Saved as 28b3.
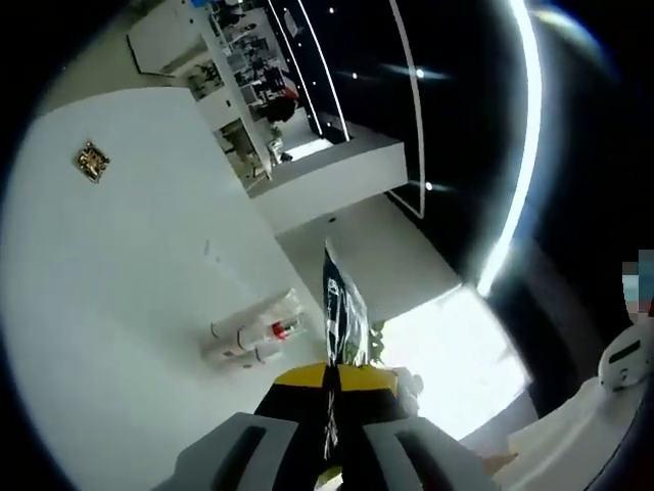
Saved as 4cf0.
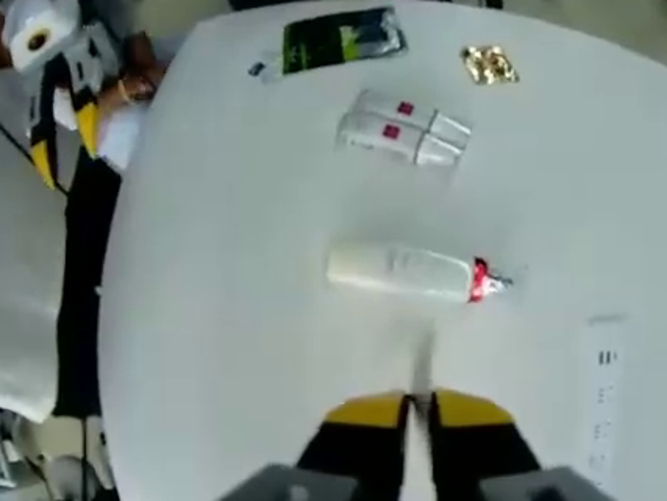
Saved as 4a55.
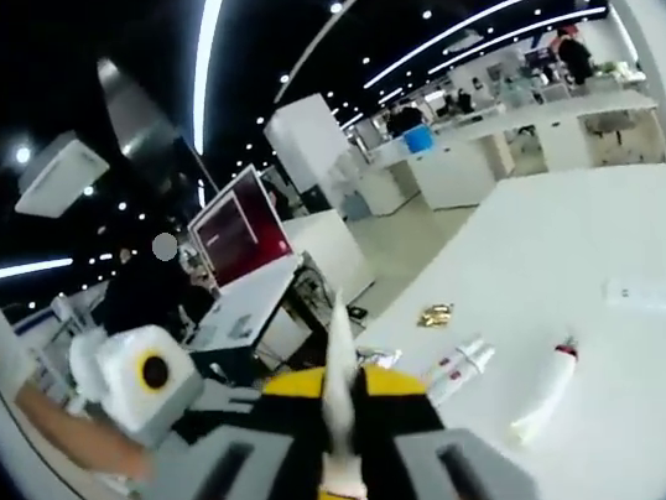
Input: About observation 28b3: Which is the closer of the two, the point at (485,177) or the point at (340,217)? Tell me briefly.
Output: Closer: the point at (485,177)
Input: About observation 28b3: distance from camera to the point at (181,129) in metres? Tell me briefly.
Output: Roughly 0.41 meters.
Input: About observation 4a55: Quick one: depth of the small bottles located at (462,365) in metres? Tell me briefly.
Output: Approximately 0.30 meters.
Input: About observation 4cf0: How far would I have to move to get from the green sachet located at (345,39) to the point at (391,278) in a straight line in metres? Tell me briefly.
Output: I'd say 0.32 meters.
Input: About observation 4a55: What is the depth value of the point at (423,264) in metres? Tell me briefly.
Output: Approximately 2.11 meters.
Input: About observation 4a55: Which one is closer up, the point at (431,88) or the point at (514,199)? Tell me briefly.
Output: Going with the point at (514,199).
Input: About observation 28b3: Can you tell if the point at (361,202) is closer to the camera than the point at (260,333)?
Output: no
